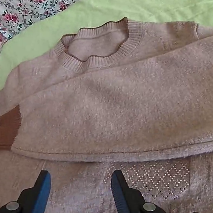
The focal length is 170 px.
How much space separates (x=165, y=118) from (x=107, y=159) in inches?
2.97

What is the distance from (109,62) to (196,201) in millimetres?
221

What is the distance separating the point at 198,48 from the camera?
0.199m

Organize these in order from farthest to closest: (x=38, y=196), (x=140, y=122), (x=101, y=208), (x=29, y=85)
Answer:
(x=29, y=85) → (x=140, y=122) → (x=101, y=208) → (x=38, y=196)

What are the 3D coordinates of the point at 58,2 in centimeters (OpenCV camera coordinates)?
(-12.4, -31.0, 41.2)

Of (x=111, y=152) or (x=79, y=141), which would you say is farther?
(x=79, y=141)

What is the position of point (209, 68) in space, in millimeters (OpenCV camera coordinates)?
(130, -52, 179)

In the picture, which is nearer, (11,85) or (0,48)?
(11,85)

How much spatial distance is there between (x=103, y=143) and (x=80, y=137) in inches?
1.28

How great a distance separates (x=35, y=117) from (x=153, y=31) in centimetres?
23.8

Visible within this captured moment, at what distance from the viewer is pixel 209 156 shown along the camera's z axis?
0.126m

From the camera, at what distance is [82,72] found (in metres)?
0.266

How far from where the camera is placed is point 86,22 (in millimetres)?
344

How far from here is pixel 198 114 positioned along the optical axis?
0.510 ft

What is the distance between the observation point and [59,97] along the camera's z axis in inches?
9.94

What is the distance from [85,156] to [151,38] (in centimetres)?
20.0

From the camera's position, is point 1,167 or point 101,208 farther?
point 1,167

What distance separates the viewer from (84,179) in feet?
0.533

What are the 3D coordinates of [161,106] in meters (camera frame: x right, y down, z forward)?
(0.062, -0.002, 0.182)

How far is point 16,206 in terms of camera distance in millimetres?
63

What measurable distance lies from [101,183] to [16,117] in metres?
0.207

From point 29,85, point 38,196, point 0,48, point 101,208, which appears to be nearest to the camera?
point 38,196

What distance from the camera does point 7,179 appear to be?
200mm
